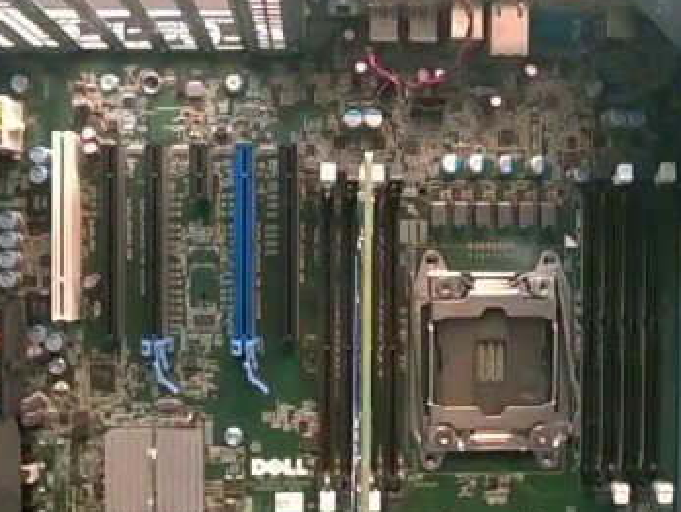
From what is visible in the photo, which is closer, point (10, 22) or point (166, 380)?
point (10, 22)

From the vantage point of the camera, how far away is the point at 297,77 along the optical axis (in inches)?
14.31

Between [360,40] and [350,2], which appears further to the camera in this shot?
[360,40]

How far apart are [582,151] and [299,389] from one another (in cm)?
17.6

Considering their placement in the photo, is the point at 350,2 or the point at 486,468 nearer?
the point at 350,2

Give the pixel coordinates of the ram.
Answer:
(365,356)

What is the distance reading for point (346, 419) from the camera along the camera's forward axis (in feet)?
1.180

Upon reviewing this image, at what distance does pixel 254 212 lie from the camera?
0.359m

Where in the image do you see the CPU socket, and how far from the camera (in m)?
[488,360], 0.364 m

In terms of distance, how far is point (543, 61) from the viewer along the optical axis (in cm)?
36.8

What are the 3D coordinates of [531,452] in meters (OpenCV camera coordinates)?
(0.091, 0.093, 0.365)

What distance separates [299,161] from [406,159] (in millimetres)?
51

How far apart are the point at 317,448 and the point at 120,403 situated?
0.312 feet

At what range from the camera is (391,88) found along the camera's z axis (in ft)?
1.191

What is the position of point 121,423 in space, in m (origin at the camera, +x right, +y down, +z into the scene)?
(-0.103, 0.079, 0.358)

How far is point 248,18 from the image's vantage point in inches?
12.02

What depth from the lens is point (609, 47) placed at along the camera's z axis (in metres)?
0.369

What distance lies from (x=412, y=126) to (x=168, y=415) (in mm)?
178

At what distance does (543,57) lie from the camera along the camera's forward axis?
0.368m
